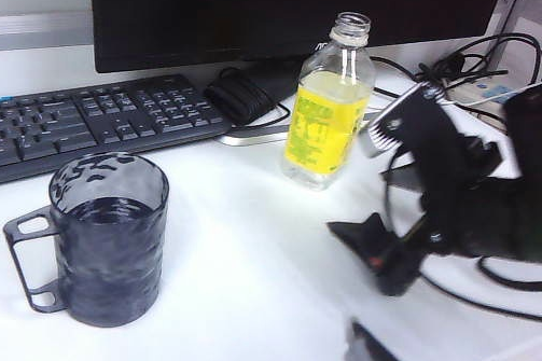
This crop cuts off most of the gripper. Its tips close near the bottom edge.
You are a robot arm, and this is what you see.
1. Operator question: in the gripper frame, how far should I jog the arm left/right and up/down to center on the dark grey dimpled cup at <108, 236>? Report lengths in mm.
left 50 mm, down 106 mm
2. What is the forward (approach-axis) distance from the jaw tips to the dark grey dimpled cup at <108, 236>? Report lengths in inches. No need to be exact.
6 in
